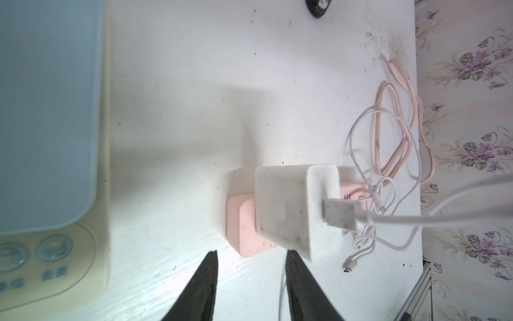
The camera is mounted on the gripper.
| left or right from the fingertips to the pink power strip at (238, 225) | Left. |
| the white charger at (288, 211) horizontal offset from tool tip | 2.2 cm right. |
| the pink power strip at (238, 225) approach depth from the fingertips | 4.2 cm. |
